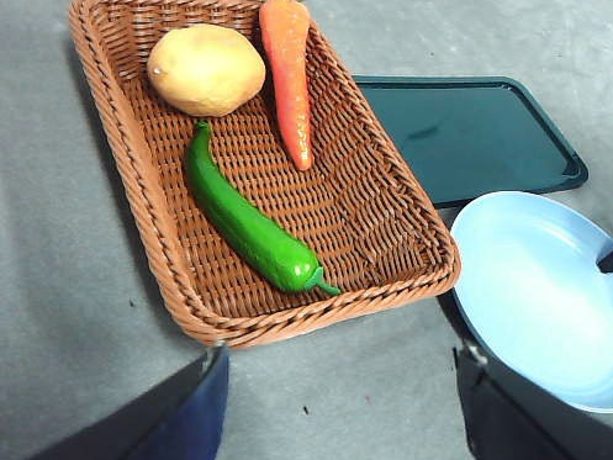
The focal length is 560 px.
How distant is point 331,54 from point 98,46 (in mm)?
177

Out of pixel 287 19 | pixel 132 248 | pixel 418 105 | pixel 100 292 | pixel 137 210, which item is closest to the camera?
pixel 137 210

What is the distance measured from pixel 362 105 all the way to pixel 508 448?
36.2cm

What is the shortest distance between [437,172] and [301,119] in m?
0.144

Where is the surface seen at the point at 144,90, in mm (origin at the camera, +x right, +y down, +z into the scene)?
(-122, -105, 439)

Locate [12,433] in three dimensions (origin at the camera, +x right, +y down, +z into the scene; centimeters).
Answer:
(-14.2, 9.9, 28.1)

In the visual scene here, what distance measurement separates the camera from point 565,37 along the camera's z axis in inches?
30.60

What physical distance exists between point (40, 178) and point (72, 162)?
24mm

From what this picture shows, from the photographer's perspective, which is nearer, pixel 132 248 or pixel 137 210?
pixel 137 210

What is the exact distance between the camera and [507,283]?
1.481 ft

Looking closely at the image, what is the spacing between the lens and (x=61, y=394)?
29.9cm

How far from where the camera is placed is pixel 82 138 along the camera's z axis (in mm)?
405

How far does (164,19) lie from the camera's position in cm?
43.6

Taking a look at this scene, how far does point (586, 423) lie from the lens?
0.086 m

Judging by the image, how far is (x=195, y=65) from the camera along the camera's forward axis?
392mm

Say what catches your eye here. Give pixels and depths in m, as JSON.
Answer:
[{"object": "plate", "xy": [556, 305], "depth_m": 0.454}, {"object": "dark green tray", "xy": [470, 130], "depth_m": 0.558}, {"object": "wicker basket", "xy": [127, 174], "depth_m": 0.320}, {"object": "potato", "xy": [207, 70], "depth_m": 0.395}, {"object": "carrot", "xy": [285, 70], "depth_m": 0.437}, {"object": "pepper", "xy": [244, 216], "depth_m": 0.355}]

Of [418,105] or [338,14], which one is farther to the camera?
[338,14]

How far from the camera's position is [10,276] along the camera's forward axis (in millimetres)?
329
